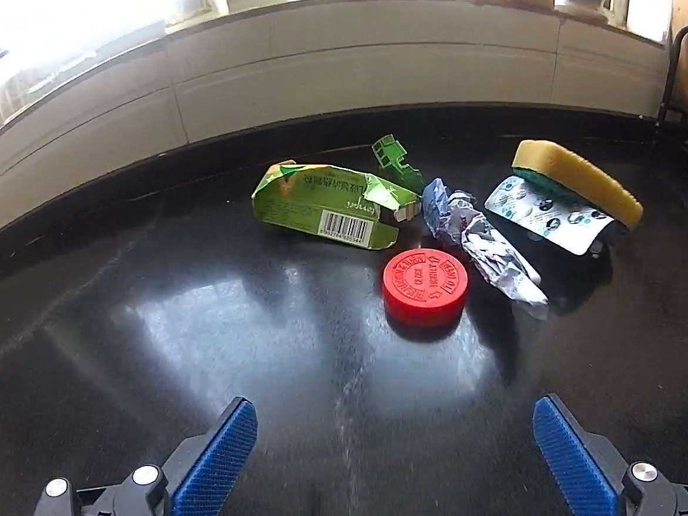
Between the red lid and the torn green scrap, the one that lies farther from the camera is the torn green scrap.
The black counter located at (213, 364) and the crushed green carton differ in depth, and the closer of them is the black counter.
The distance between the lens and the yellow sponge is 211 millimetres.
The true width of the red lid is 49 millimetres.
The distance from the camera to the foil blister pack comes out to 234 millimetres.
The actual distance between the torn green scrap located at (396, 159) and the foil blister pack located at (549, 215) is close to 131 millimetres.
